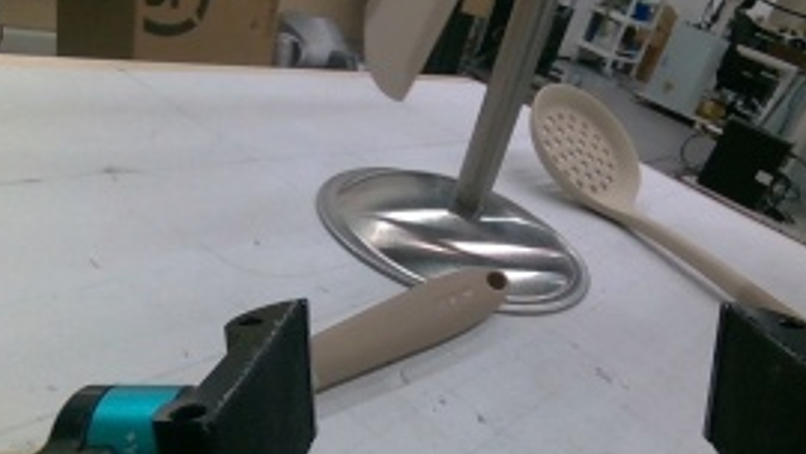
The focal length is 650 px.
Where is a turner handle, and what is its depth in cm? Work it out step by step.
Position in the image: (407, 324)
Edge pixels: (392, 296), (417, 350)
Size in the image = sqrt((417 - 392)^2 + (350 - 296)^2) = 60 px
Actual size ≈ 2.2 cm
Depth = focal length * actual size / size in the image = 650 * 2.2 / 60 = 23.8 cm
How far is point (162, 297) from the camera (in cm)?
22.4
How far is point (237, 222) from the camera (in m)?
0.283
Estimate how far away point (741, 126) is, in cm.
261.9
